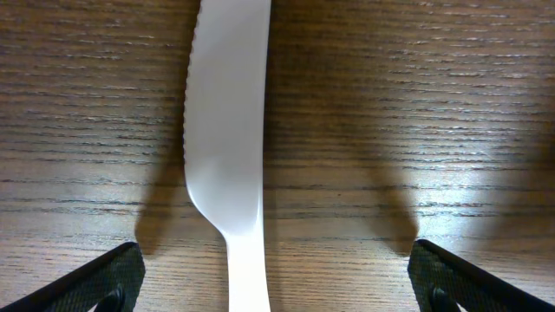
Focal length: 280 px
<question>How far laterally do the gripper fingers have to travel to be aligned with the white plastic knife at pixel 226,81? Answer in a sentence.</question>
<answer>The lateral shift required before the jaws line up with the white plastic knife at pixel 226,81 is 1.2 centimeters left.</answer>
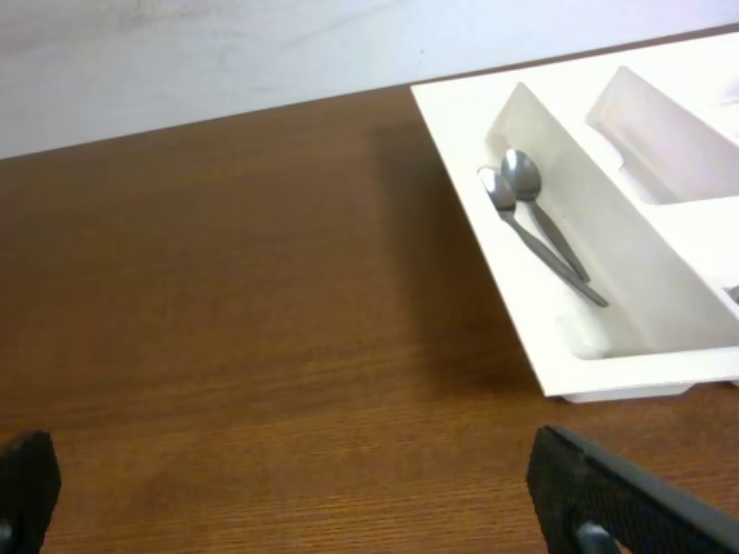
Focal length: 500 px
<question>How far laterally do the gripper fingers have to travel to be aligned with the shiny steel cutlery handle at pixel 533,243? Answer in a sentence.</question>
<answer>The lateral shift required before the jaws line up with the shiny steel cutlery handle at pixel 533,243 is 16.0 centimeters right.</answer>
